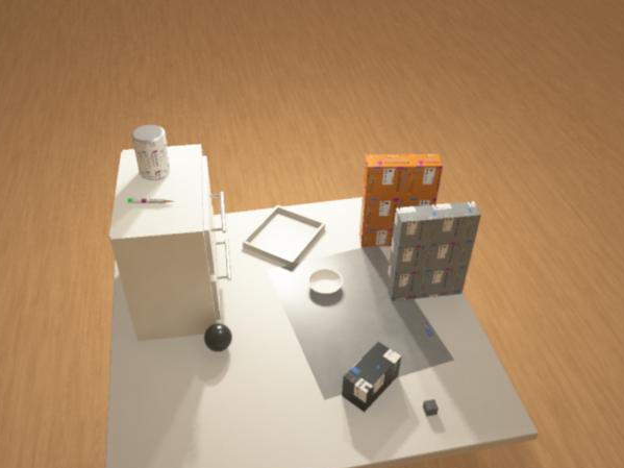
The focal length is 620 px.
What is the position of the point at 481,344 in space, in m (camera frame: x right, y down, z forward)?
(0.413, 0.269, 1.523)

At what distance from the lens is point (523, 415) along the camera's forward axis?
4.514ft

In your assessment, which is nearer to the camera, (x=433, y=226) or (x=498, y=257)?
(x=433, y=226)

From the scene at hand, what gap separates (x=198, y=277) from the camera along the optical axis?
1408 millimetres

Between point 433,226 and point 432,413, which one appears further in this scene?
point 433,226

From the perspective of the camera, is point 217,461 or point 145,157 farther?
point 145,157

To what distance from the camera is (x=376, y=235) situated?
1.756 metres

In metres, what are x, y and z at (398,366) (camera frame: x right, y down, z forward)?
(0.196, 0.300, 1.417)

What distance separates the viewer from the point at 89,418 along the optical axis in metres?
2.122

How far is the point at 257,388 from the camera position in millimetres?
1420

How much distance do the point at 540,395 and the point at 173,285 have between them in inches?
57.18

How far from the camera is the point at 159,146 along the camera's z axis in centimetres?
140.5

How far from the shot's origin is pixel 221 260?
5.698 feet

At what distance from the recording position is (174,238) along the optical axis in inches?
52.06

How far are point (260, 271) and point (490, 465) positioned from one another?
3.304 feet

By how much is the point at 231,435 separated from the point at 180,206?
19.95 inches

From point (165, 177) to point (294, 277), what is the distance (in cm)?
44.9
